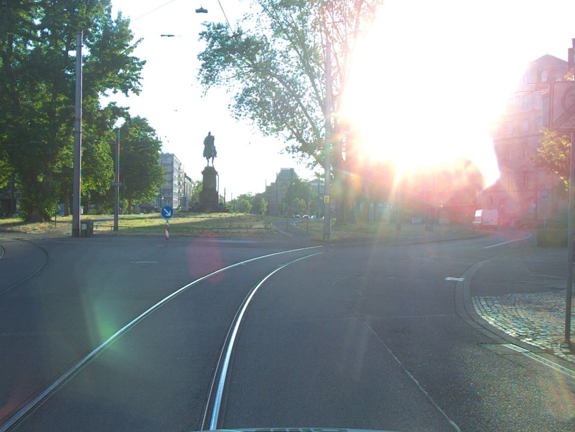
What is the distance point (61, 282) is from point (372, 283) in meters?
6.92

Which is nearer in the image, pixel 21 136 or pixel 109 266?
pixel 109 266

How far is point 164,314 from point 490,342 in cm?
466

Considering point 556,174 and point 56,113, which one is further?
point 56,113

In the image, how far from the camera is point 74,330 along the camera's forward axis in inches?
292

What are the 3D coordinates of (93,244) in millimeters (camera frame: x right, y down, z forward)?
(-8940, 1229, 26443)

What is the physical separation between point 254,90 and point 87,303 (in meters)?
32.4

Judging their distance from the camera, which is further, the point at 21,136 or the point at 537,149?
the point at 21,136

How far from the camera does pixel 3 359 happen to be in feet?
19.5

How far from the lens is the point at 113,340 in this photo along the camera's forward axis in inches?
279

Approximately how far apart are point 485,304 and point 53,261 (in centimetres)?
1281

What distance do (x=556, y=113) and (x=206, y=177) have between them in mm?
72122

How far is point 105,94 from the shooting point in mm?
43698

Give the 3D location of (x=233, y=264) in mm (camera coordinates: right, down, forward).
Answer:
(-1647, 1415, 17689)

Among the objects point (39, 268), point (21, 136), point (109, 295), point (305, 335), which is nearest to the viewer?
point (305, 335)

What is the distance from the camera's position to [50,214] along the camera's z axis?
44.9 meters

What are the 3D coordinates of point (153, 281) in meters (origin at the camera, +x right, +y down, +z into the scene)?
(-2.98, 1.39, 12.85)

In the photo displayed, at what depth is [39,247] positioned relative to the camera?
78.5 ft

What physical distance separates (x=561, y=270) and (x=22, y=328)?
15.5 m

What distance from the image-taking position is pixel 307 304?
10214mm

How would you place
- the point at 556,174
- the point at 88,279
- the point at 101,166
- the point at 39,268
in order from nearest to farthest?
the point at 88,279 < the point at 39,268 < the point at 556,174 < the point at 101,166

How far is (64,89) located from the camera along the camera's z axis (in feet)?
143

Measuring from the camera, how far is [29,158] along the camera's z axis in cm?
4325
